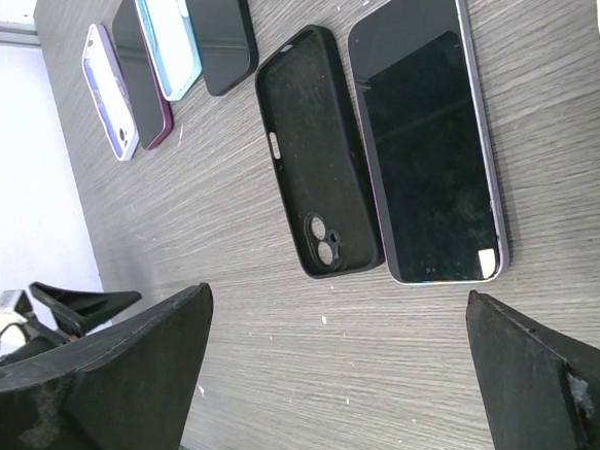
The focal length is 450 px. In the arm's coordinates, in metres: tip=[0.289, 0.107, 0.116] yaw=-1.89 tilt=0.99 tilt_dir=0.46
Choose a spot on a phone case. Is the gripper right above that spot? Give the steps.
Phone case: at (305, 102)
Where the gripper would land: (483, 252)
Gap right in the picture ≈ -0.134 m
Gap up in the picture ≈ 0.075 m
Picture right, in the arm's axes = (cos(yaw), sin(yaw)) = (cos(-1.89), sin(-1.89)) = (-0.314, -0.949)
Picture up, in the arm's axes = (-sin(yaw), cos(yaw)) = (0.949, -0.314)
Move = gap right × picture right + gap up × picture up = -0.134 × (-0.314, -0.949) + 0.075 × (0.949, -0.314) = (0.113, 0.104) m
New position = tip + move = (0.289, 0.107) + (0.113, 0.104) = (0.402, 0.211) m
Distance to move = √(0.113² + 0.104²) = 0.154 m
Lined up (within 0.02 m)? 0.154 ≥ 0.02, so no
